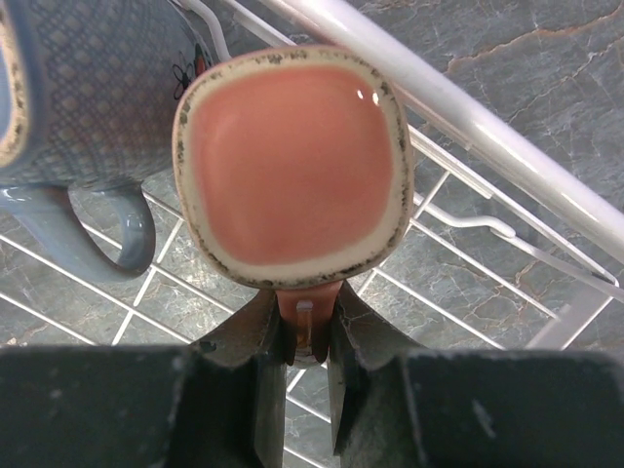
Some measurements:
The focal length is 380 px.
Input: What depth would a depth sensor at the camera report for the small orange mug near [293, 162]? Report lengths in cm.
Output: Approx. 6.6 centimeters.
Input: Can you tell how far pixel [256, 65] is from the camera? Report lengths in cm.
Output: Approx. 6.3 centimeters.
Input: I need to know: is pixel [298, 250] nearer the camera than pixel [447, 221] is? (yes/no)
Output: Yes.
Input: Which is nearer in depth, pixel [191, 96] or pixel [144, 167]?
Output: Pixel [191, 96].
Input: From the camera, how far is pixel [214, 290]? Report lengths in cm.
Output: Approx. 22.2 centimeters.
